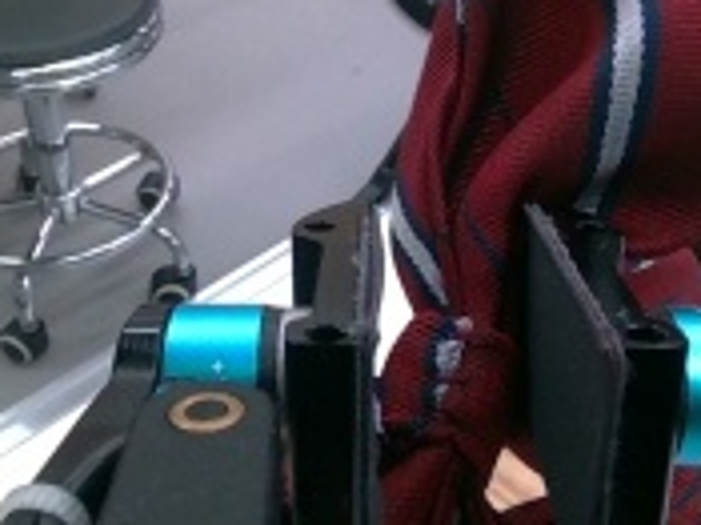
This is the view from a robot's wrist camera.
**Is the surface at (334,174) further back in the scene than the surface at (622,174)?**
yes

**distance the surface at (562,410) and the surface at (622,174)**
~2.7cm

**What's the depth of the surface at (642,430) in this frame?**
Roughly 7.2cm from the viewpoint.

**Checking: how far is the surface at (642,430) from the surface at (574,226)?**
That's roughly 2.7cm.

**Give me the range from the camera to the surface at (518,66).**
The camera is 9.6cm from the surface at (518,66).

**What is the depth value of the surface at (574,226)?**
Roughly 9.2cm.

